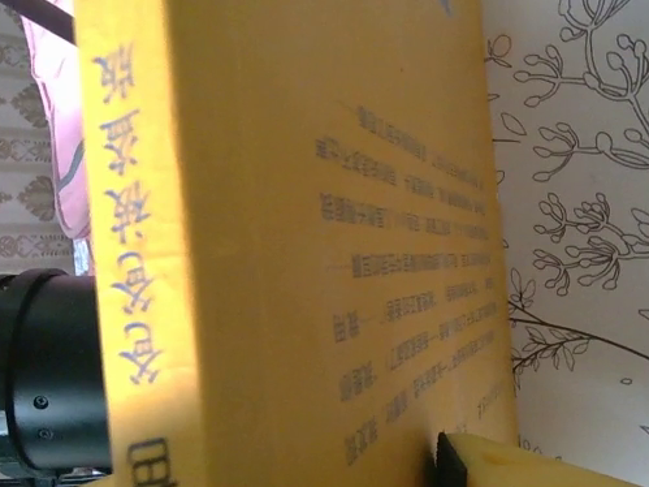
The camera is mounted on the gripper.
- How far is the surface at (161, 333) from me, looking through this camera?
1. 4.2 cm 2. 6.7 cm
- 1. 4.2 cm
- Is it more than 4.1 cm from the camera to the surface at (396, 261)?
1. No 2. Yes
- 2. Yes
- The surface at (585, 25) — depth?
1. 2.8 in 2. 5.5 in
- 2. 5.5 in
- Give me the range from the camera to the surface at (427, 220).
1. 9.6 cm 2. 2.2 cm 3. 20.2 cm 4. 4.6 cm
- 1. 9.6 cm
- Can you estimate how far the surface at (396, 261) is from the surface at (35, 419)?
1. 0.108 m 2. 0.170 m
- 1. 0.108 m
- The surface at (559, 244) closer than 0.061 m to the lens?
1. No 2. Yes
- 1. No
